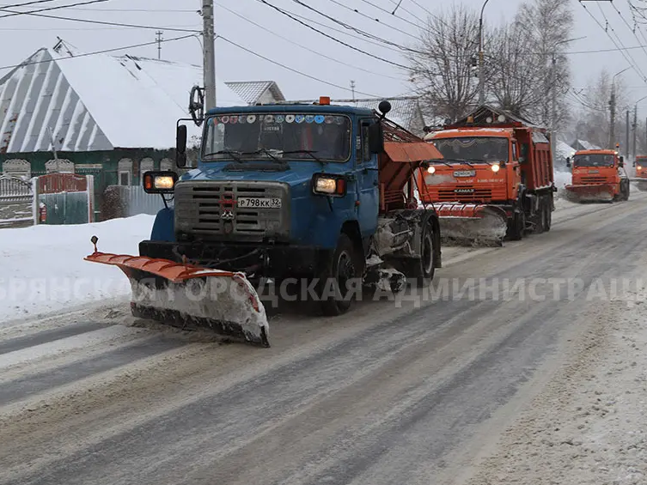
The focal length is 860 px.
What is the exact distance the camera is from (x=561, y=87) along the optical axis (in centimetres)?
5660

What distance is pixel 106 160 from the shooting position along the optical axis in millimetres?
34206

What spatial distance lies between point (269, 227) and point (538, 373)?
323cm

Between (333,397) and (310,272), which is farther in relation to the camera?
(310,272)

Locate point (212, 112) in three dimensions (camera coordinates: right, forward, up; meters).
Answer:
(-1.35, 10.50, 1.59)

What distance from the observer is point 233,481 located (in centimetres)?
486

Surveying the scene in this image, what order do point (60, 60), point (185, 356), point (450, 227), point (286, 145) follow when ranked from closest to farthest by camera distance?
point (185, 356), point (286, 145), point (450, 227), point (60, 60)

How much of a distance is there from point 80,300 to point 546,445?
7.30 m

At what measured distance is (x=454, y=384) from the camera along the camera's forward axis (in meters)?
6.97

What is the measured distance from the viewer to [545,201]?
22.8 meters

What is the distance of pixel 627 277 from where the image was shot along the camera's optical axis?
42.8 ft

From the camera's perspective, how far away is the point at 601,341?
333 inches

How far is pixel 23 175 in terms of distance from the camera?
3454 cm

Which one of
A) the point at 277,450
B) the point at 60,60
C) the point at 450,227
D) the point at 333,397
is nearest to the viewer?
the point at 277,450

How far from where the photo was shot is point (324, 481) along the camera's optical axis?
4.88 metres

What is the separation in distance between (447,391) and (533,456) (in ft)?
5.13

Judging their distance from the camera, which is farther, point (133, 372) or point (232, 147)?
point (232, 147)

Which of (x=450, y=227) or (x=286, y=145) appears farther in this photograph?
(x=450, y=227)

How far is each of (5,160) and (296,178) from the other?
94.2ft

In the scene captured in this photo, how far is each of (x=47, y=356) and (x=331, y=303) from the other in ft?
10.6

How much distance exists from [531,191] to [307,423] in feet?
54.1

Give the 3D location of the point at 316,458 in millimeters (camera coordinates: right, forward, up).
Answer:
(-42, 5237, -1316)

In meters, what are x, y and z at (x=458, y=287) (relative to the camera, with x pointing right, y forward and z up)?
(1.94, 12.39, -0.64)
